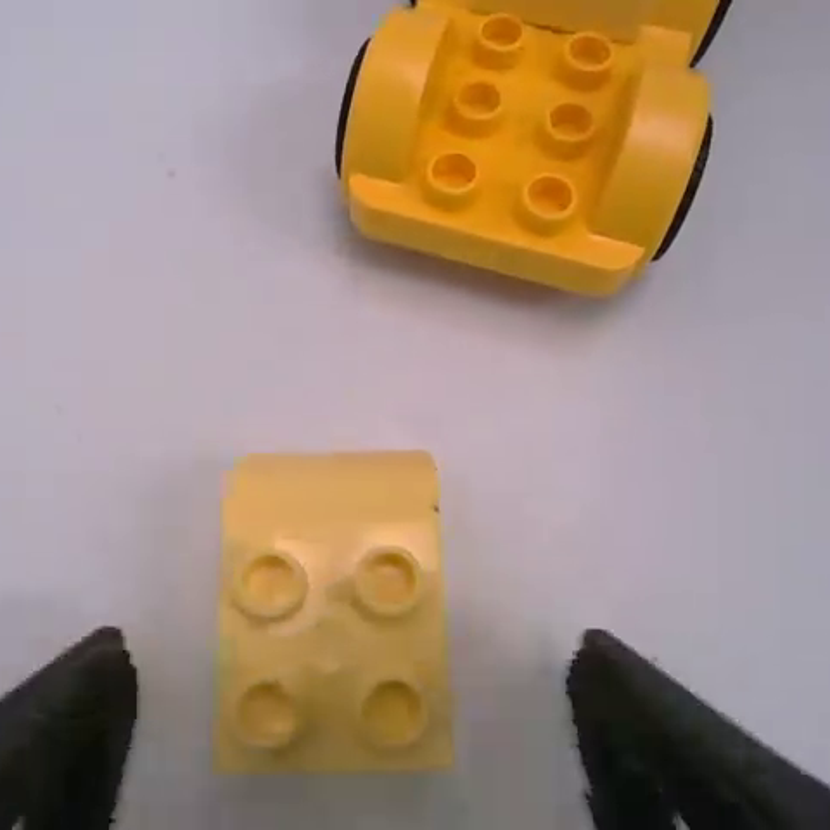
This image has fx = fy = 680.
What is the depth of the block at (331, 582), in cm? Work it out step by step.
Real size: about 4.3 cm
Edge pixels: (330, 454), (334, 769)
Size in the image = sqrt((334 - 330)^2 + (769 - 454)^2) = 315 px
Distance = focal length * real size / size in the image = 680 * 4.3 / 315 = 9.3 cm
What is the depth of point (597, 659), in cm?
8.5
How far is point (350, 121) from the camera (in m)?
0.113
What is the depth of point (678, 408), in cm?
12.2
